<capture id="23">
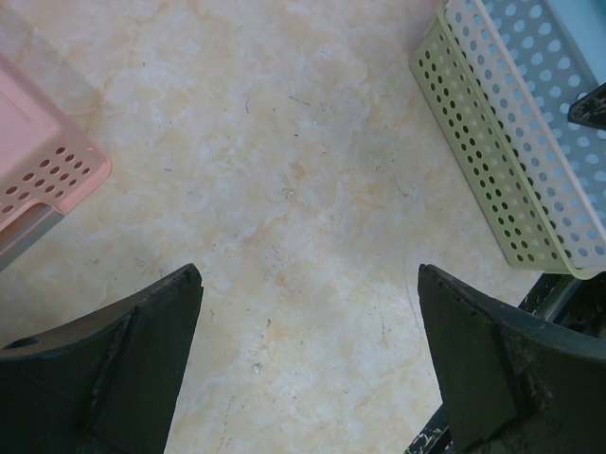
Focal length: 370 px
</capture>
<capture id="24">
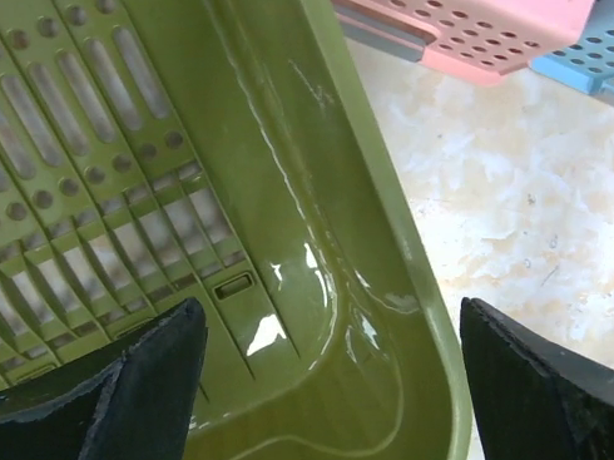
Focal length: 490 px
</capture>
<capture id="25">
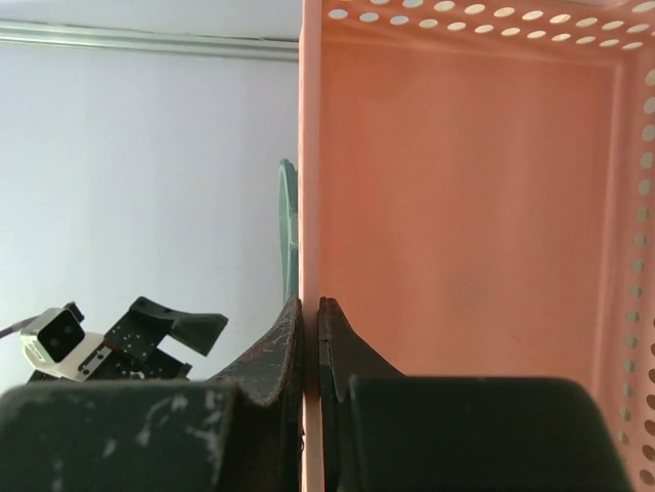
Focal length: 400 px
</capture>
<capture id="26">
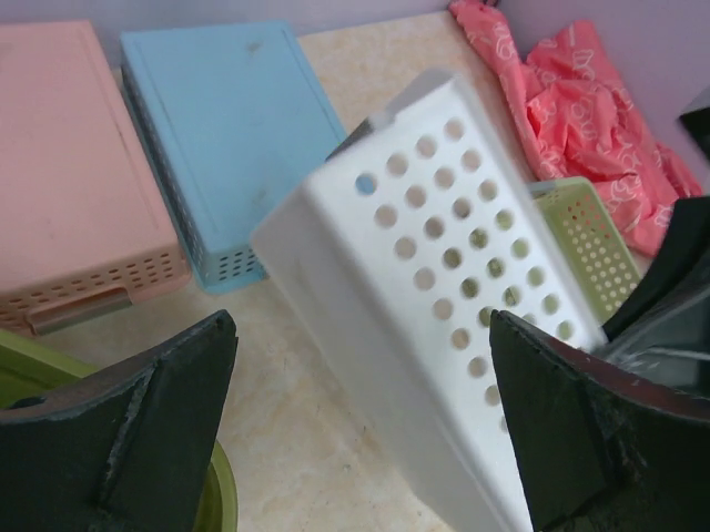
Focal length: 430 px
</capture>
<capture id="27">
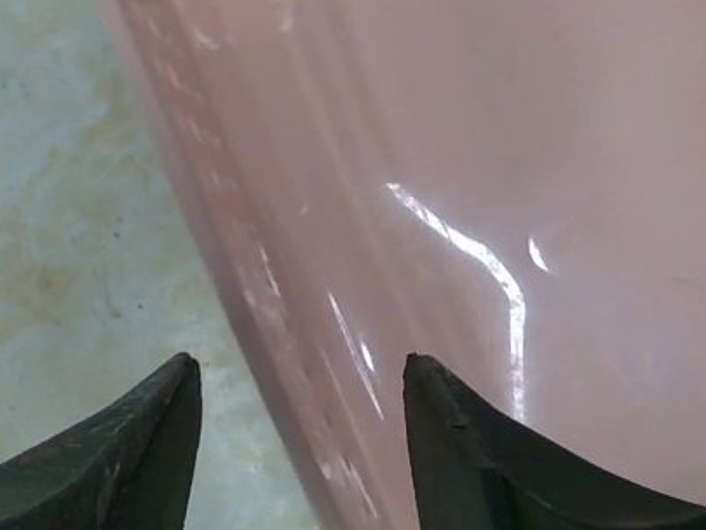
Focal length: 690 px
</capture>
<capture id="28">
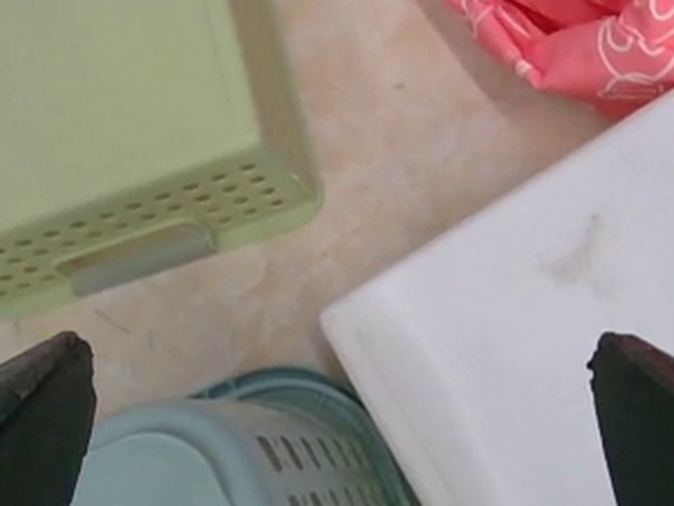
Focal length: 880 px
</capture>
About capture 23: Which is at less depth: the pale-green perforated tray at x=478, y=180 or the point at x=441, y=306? The nearer one is the point at x=441, y=306.
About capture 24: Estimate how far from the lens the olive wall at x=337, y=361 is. 29.5 cm, roughly.
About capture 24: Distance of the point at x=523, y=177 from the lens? It's roughly 33.5 cm from the lens.
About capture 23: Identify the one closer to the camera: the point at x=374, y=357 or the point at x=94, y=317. The point at x=94, y=317 sits closer.
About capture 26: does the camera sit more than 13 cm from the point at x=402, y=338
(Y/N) Y
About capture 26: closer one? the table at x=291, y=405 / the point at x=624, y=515 The point at x=624, y=515 is nearer the lens.
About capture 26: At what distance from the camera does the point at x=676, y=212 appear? 22.7 cm, roughly.
